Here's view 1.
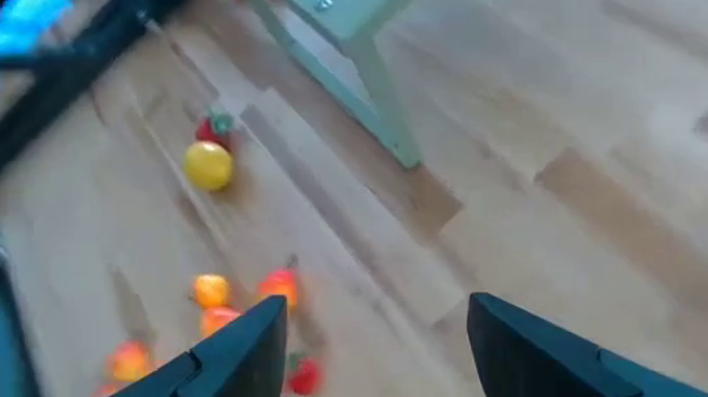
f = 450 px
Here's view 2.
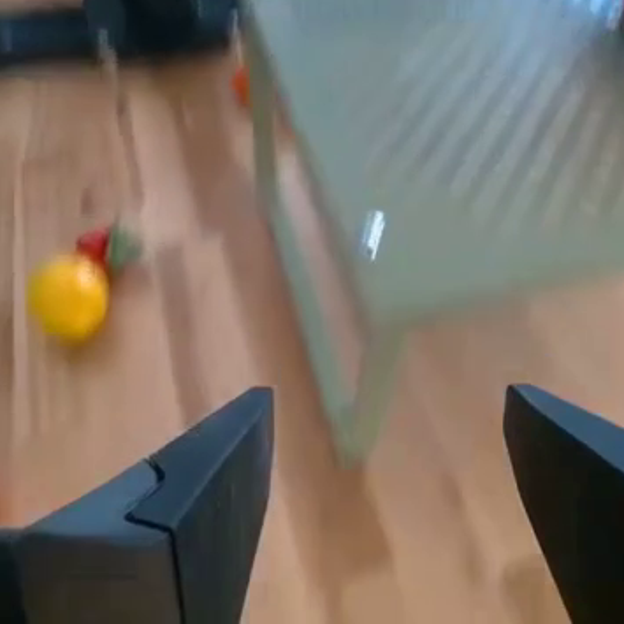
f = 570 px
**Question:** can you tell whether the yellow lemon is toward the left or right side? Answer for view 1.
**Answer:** left

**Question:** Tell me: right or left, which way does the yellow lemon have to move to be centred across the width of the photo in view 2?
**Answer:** right

